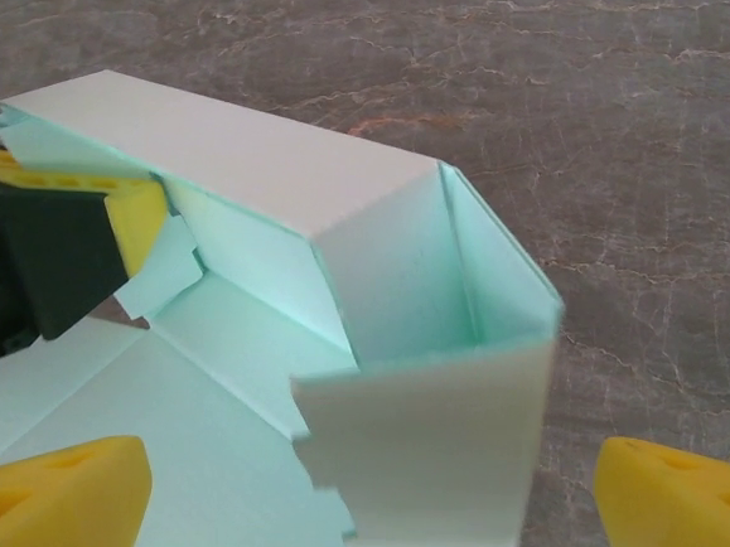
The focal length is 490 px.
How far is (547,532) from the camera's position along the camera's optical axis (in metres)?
0.249

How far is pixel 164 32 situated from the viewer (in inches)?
16.54

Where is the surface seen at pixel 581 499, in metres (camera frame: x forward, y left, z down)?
(0.250, -0.112, 0.116)

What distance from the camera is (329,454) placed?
88mm

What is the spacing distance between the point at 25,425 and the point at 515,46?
359mm

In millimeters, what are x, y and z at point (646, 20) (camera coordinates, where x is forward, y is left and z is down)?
(324, -188, -169)

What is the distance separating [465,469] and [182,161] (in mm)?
89

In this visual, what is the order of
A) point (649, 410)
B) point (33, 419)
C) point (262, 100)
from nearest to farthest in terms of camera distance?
point (33, 419)
point (649, 410)
point (262, 100)

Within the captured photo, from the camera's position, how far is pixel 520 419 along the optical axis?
82 millimetres

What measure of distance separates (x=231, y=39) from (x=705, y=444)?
424mm

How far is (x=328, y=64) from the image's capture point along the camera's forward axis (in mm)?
370

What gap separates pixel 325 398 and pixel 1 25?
57.9 centimetres

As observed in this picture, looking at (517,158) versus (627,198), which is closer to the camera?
(627,198)

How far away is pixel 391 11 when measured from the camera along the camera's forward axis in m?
0.373

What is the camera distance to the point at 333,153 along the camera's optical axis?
0.108 meters

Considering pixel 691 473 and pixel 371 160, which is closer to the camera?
pixel 691 473

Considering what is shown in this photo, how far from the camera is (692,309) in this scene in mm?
265
